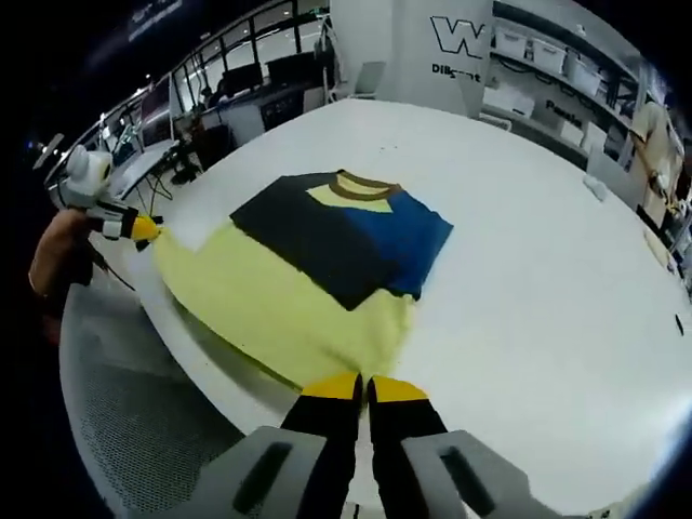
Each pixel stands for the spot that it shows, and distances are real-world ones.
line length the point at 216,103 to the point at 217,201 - 2631 millimetres
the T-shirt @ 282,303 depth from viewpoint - 252 millimetres
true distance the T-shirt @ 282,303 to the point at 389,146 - 468 millimetres
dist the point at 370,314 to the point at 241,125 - 2427 millimetres
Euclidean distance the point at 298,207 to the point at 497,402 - 394 millimetres
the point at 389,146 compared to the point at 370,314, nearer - the point at 370,314
